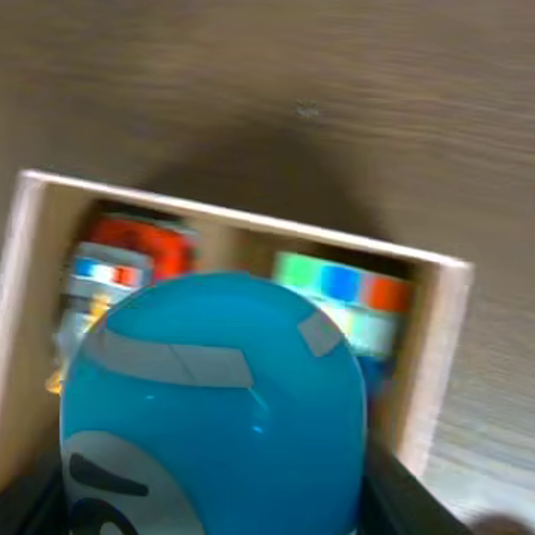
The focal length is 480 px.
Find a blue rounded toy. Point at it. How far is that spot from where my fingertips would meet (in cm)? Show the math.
Where the fingertips would meet: at (196, 442), depth ~ 9.5 cm
Blue rounded toy: at (216, 393), depth ~ 6.8 cm
Forward = object depth - fingertip depth = 6.8 - 9.5 = -2.7 cm
Right of the fingertips ~ 0.3 cm
Down from the fingertips ~ -1.7 cm
Total distance = sqrt(forward**2 + right**2 + down**2) = sqrt((-2.7)**2 + 0.3**2 + (-1.7)**2) = 3.2 cm
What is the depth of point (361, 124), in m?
0.285
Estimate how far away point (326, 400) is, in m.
0.069
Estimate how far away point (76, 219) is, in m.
0.259
